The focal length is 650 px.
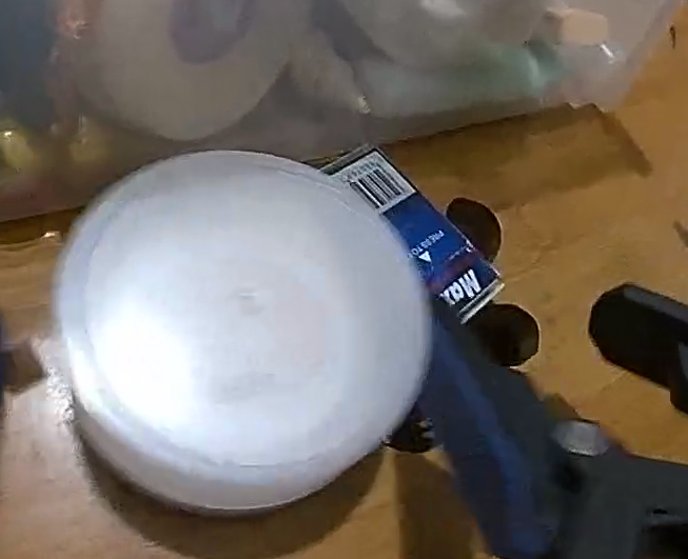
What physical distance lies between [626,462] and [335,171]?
4.02 inches

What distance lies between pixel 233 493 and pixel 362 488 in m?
0.04

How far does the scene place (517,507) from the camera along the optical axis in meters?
0.08

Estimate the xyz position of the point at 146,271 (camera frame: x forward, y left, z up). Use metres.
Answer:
(0.101, 0.032, 0.001)

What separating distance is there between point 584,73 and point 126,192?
148 millimetres

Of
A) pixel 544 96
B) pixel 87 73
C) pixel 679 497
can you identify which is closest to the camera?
pixel 679 497

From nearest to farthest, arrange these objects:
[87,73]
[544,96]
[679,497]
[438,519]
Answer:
[679,497]
[87,73]
[438,519]
[544,96]

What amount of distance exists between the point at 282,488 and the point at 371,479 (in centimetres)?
3.6

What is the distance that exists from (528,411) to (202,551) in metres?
0.06

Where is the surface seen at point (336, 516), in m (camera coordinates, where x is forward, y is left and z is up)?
(0.123, 0.000, -0.047)

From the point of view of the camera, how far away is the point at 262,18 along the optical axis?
0.11 metres

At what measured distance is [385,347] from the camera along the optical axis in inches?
4.22

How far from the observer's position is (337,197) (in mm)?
118

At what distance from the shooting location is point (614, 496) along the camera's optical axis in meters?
0.07

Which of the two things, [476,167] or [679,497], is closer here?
[679,497]

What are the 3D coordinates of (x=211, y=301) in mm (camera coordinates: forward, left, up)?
(103, 21, -4)

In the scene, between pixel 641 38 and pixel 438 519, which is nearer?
pixel 438 519

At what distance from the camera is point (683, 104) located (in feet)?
0.79

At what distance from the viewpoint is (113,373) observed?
0.306 feet

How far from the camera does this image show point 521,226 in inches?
6.87

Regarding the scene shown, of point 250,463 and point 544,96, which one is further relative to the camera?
point 544,96

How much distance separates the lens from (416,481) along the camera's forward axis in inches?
5.17

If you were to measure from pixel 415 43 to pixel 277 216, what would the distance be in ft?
0.17
